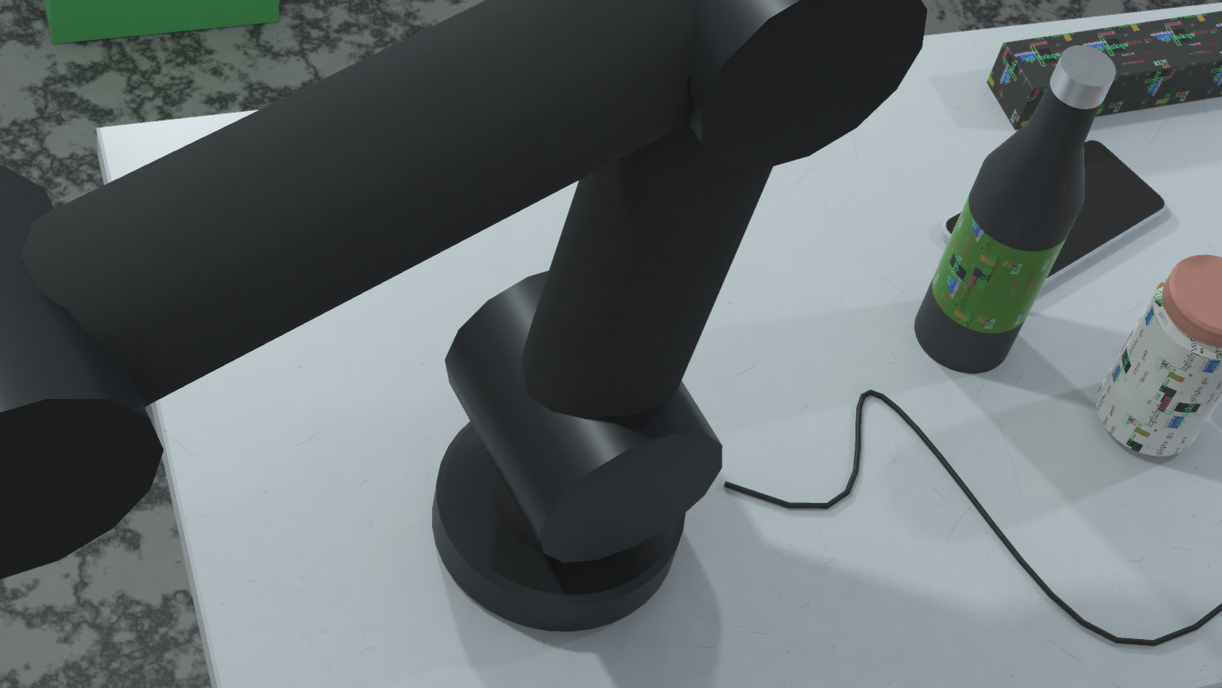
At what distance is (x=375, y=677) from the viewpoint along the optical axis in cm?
107.3

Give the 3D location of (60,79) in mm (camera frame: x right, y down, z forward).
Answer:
(-669, -322, 2545)

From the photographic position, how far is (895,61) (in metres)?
0.84

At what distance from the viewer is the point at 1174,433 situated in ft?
3.99

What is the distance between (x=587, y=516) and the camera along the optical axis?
102.5 centimetres

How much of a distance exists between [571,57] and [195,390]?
1.502 ft

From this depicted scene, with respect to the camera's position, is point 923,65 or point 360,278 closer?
point 360,278

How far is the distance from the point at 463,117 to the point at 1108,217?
686 mm

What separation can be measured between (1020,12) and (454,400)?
1.89 meters

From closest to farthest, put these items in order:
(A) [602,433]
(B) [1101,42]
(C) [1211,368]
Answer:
(A) [602,433], (C) [1211,368], (B) [1101,42]

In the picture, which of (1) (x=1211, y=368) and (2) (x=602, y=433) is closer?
(2) (x=602, y=433)

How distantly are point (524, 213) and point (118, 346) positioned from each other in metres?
0.57

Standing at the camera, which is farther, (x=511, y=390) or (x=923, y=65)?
(x=923, y=65)

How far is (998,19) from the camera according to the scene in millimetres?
2877

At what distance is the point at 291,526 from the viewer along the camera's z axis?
1.12 metres

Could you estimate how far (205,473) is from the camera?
1.13 meters

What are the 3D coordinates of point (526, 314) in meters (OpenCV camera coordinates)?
(-0.042, -0.014, 1.035)

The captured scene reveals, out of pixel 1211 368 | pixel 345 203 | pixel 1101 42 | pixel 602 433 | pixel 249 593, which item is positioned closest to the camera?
pixel 345 203

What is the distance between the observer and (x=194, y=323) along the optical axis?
74.0 centimetres

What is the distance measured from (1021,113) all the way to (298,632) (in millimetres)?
604

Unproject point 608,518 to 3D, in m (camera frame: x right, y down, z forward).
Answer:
(-0.001, 0.086, 1.038)

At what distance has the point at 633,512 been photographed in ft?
3.43

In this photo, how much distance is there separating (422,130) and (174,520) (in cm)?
150.7
